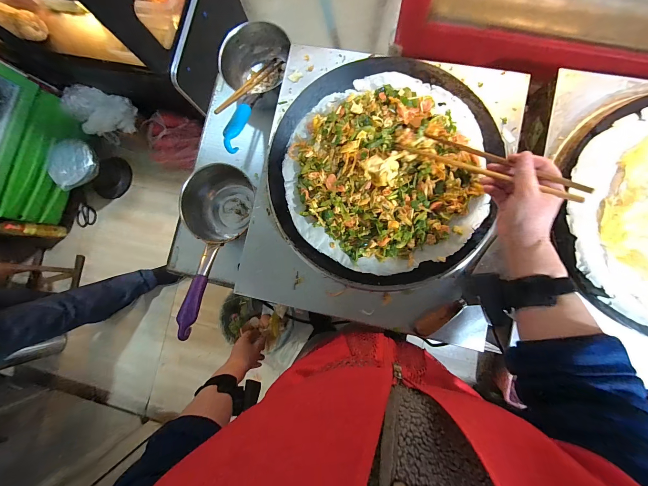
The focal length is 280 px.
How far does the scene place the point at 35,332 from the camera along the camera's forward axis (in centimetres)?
92.2

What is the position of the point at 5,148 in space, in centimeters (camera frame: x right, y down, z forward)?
(-131.4, -39.1, 116.1)

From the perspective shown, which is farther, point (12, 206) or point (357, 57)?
point (12, 206)

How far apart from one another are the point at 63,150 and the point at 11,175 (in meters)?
0.218

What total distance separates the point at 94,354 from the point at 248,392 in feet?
4.297

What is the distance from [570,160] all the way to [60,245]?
1.943 m

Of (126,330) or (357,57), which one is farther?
(126,330)

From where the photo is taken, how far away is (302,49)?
1.748ft

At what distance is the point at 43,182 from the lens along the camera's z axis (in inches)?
48.79

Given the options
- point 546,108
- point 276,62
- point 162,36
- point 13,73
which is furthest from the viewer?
point 13,73

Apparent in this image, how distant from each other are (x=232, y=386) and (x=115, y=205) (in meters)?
1.406

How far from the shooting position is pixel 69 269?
1.393 m

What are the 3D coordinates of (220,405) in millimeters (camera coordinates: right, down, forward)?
(-159, 250, 434)

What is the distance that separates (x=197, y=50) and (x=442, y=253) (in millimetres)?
1104

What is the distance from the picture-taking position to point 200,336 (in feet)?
4.612

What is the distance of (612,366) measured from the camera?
0.942 ft

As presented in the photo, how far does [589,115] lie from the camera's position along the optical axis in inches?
18.19

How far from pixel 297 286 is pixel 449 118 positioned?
387 millimetres

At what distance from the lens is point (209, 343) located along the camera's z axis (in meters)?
1.403

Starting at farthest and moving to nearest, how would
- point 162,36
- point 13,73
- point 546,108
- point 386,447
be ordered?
1. point 13,73
2. point 162,36
3. point 546,108
4. point 386,447

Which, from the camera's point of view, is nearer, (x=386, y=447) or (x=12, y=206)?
(x=386, y=447)

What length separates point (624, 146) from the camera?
43.0cm

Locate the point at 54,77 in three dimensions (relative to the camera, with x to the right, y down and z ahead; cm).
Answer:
(-110.4, -67.8, 115.1)
